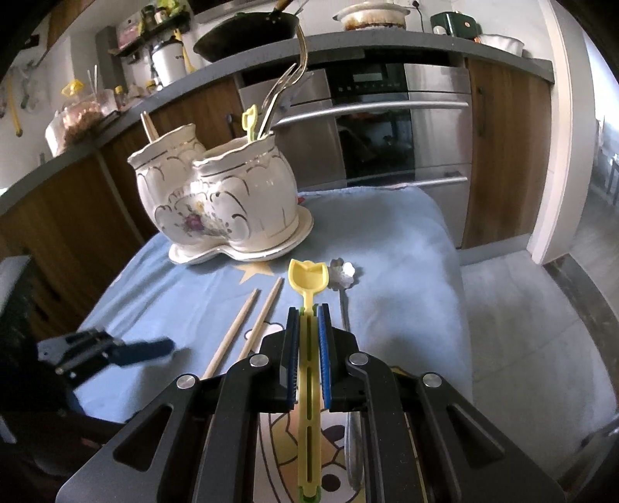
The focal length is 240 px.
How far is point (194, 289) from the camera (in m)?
0.231
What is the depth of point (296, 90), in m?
0.170
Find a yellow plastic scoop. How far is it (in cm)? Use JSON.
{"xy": [308, 278], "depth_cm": 14.7}
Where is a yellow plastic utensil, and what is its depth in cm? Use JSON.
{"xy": [250, 116], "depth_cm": 21.1}
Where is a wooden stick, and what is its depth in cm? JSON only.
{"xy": [226, 341], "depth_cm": 17.1}
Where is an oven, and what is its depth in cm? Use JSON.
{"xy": [362, 123], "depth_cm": 49.5}
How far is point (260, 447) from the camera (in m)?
0.104
